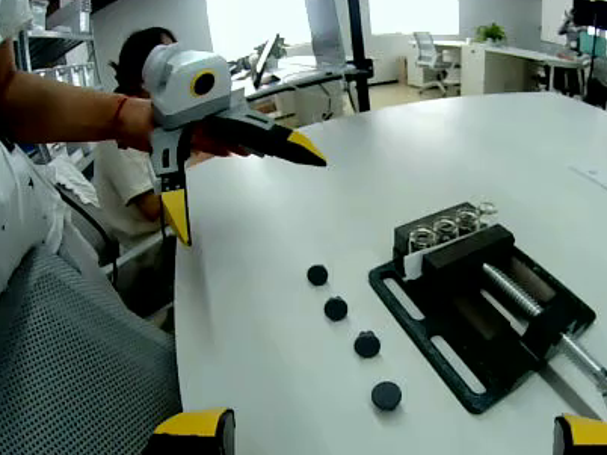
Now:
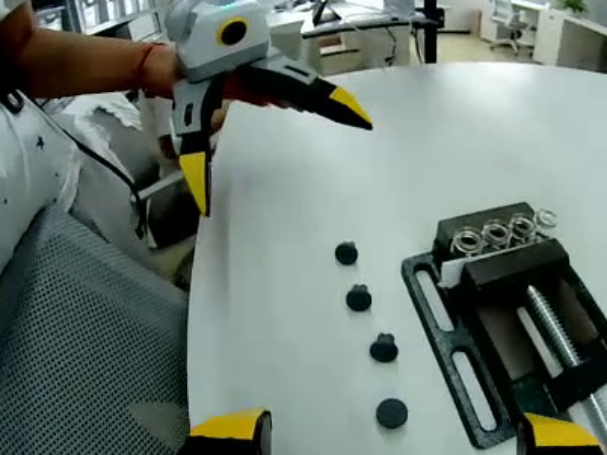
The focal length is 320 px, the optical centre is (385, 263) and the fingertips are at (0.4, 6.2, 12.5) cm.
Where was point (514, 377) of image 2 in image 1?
[488, 337]
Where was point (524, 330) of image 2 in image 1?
[488, 300]
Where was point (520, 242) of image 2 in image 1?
[467, 231]
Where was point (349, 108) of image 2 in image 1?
[305, 148]
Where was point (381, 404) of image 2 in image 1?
[375, 389]
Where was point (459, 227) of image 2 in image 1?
[413, 227]
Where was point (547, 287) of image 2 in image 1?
[500, 263]
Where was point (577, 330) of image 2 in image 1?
[536, 292]
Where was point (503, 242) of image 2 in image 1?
[453, 233]
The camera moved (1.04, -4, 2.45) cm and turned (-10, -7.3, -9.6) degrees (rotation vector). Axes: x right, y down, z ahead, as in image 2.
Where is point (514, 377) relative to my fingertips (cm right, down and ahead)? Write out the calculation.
Match in image 1: (488, 337)
Lens distortion: too large to triangulate
Depth ≈ 17.2 cm
Right of the camera ≈ 7.6 cm
Down from the camera ≈ 6.8 cm
From the fingertips = (right, down, depth) - fingertips = (7.6, 6.8, 17.2) - (0.4, 6.2, 12.5) = (7.2, 0.6, 4.7) cm
Between the fingers? no
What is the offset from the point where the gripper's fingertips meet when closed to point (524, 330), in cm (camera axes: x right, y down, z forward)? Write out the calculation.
Match in image 1: (488, 300)
Lens distortion: large, but it mostly cancels out here
Without the rotation = (488, 300) rotated by (10, 7.3, 9.6) degrees = (530, 265)
Disparity in y = 265 - 330 = -65 px
Pixels from centre = 265 - 263 = 2 px
Depth = (focal length · move down - pixels from centre · move ahead) / disparity = (320 · (-4) - 2 · 2.45) / (-65) = (-1280 - 4.9) / (-65) = -1284.9 / (-65) = 19.8 cm
Right of the camera ≈ 9.3 cm
Down from the camera ≈ 4.4 cm
From the fingertips = (right, down, depth) - fingertips = (9.3, 4.4, 19.8) - (0.4, 6.2, 12.5) = (8.9, -1.8, 7.3) cm
Between the fingers? no
